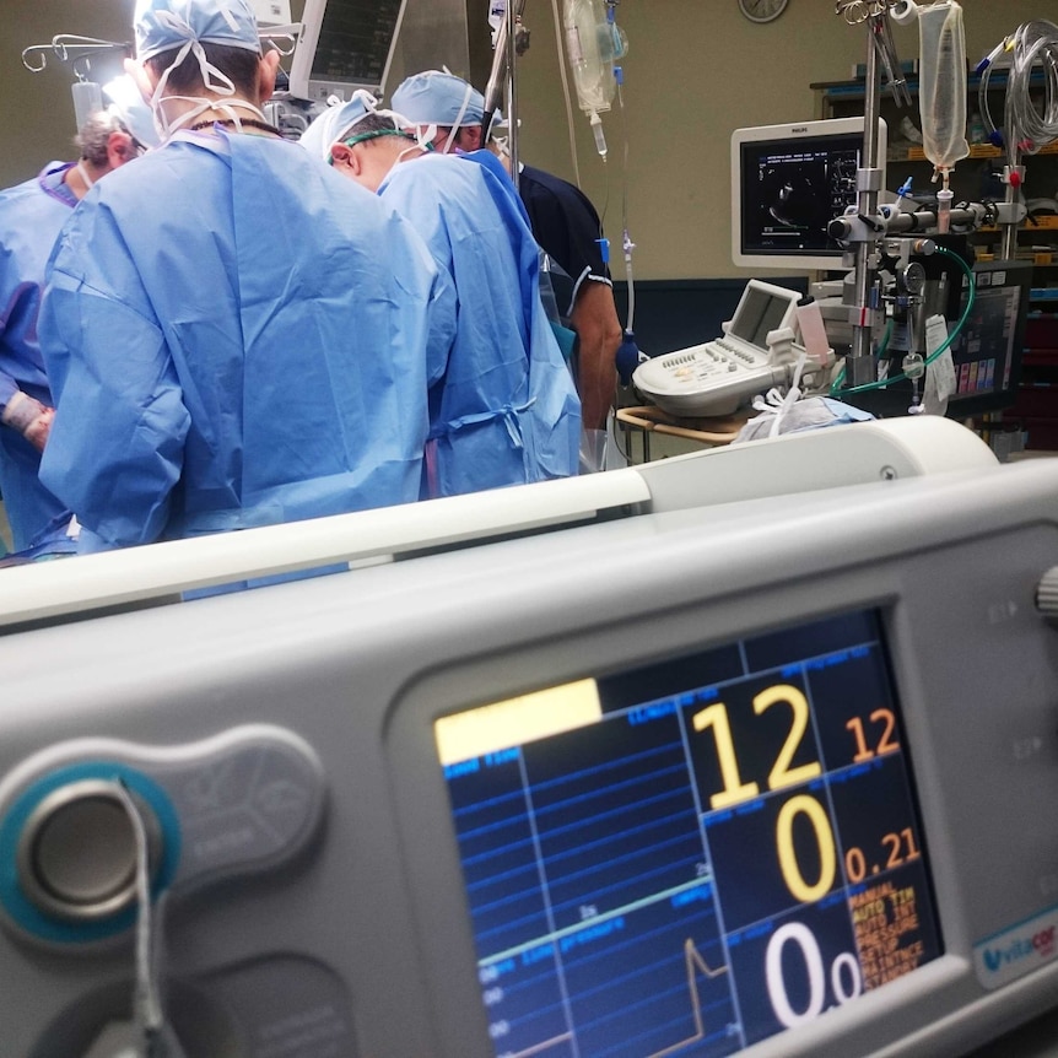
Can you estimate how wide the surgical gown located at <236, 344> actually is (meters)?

~0.777 meters

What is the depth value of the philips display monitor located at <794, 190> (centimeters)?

~418.1 centimeters

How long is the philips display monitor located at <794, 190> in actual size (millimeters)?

~462 millimeters

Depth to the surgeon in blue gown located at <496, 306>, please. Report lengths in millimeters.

~3418 millimeters

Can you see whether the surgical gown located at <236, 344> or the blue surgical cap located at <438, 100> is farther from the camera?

The blue surgical cap

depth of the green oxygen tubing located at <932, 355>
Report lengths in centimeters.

~354.3 centimeters

